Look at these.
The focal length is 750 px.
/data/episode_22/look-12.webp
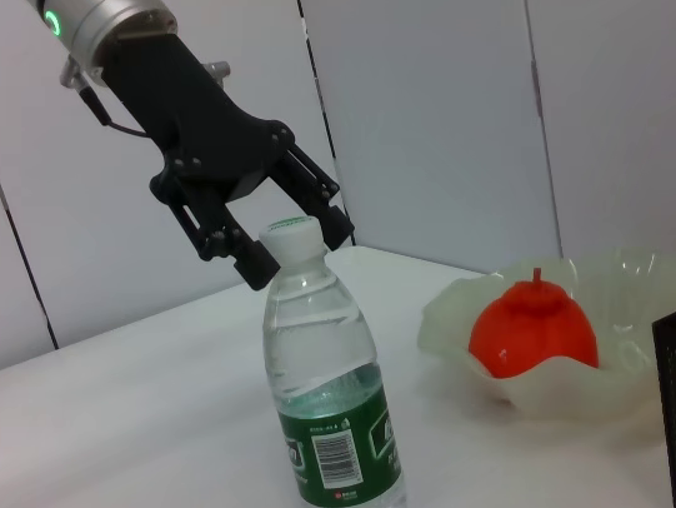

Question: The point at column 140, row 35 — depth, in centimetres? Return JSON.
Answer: {"result_cm": 39.6}

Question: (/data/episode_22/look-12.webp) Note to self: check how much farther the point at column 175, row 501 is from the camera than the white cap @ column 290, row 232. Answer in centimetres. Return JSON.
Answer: {"result_cm": 12.5}

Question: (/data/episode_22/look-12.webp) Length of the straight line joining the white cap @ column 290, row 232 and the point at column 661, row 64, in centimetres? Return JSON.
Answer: {"result_cm": 31.9}

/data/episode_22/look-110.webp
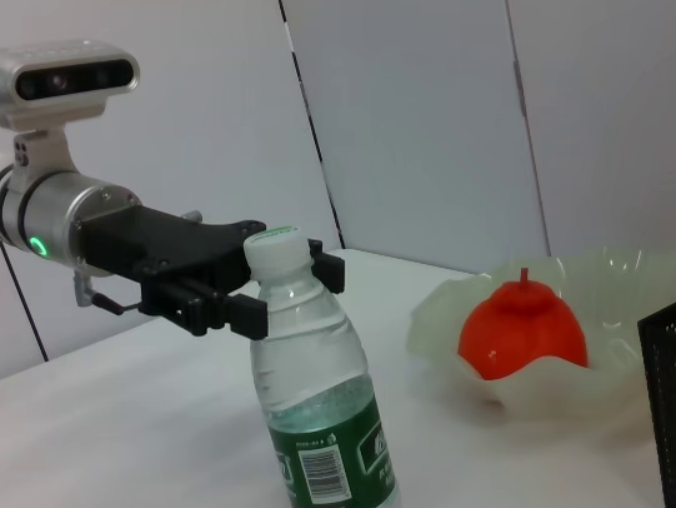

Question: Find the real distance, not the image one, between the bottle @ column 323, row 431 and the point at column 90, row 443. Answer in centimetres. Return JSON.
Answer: {"result_cm": 33.7}

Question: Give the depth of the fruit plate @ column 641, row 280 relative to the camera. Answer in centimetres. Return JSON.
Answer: {"result_cm": 57.4}

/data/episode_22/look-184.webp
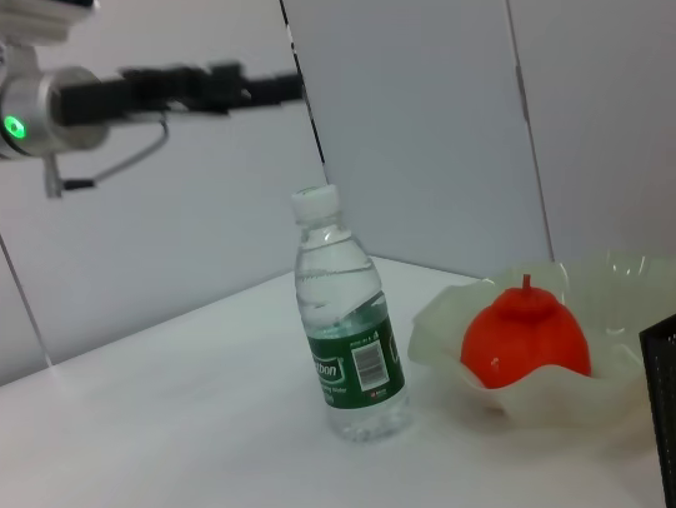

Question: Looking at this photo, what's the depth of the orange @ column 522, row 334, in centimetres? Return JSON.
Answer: {"result_cm": 51.5}

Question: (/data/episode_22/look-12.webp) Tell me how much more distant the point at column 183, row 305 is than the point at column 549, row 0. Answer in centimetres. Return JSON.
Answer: {"result_cm": 34.8}

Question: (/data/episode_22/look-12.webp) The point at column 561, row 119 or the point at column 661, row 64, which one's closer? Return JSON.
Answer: {"result": "point at column 661, row 64"}

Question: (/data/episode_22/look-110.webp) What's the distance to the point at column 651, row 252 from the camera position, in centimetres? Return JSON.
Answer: {"result_cm": 58.7}

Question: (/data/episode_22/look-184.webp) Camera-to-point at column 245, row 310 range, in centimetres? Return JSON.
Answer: {"result_cm": 90.3}

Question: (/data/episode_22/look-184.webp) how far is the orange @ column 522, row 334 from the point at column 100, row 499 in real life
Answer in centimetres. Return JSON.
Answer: {"result_cm": 32.6}

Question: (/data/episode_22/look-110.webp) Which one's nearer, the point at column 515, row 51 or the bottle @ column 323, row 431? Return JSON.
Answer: {"result": "bottle @ column 323, row 431"}

